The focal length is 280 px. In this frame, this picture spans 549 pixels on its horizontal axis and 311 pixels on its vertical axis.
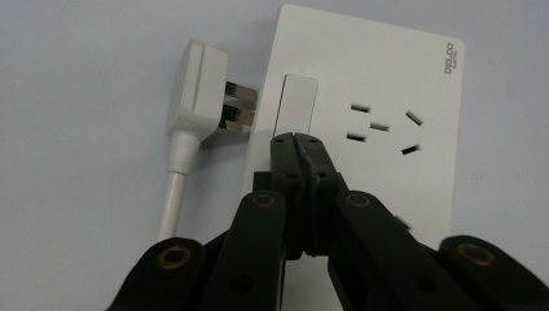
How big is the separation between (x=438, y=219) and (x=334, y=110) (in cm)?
6.1

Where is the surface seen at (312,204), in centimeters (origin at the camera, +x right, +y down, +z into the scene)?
(1.1, 1.4, 7.8)

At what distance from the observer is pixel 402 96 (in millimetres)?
119

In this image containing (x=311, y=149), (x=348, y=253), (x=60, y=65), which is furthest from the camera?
(x=60, y=65)

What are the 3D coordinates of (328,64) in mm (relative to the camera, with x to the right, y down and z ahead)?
(24, -39, 121)

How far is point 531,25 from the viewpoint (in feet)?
0.51

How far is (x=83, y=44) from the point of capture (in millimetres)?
143

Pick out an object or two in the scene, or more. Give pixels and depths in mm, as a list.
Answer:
- white plug [200,91]: 106 mm
- rocker switch [295,105]: 117 mm

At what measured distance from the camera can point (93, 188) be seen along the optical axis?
0.13 metres

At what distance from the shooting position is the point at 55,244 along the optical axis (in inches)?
5.02

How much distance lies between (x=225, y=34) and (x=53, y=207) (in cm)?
11.9

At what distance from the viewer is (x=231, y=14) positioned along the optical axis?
149 millimetres

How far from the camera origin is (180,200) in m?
0.11

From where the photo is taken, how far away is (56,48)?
0.14 m

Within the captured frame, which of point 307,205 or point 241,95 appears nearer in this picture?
point 307,205

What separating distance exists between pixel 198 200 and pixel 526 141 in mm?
170

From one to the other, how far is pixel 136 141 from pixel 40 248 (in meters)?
0.06

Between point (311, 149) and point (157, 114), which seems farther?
point (157, 114)
